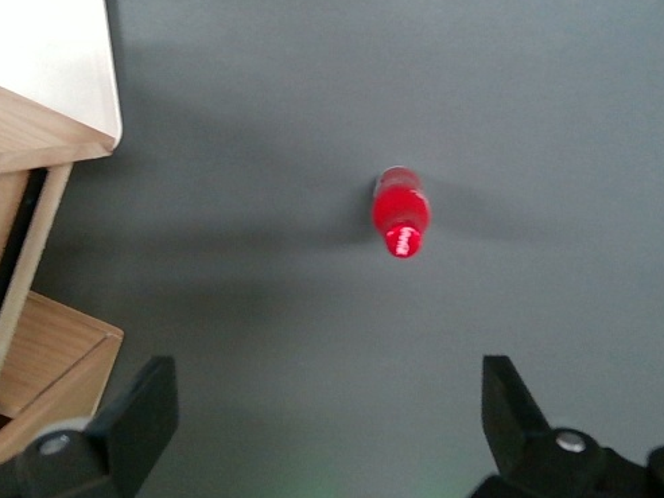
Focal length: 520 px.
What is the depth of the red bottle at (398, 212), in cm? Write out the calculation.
Actual size ≈ 5.0 cm
Edge pixels: (372, 212), (428, 212)
Size in the image = 428 - 372 = 56 px
Depth = focal length · actual size / size in the image = 520 · 5.0 / 56 = 46.4 cm
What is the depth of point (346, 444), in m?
0.650
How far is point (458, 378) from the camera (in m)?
0.623
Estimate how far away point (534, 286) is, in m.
0.594
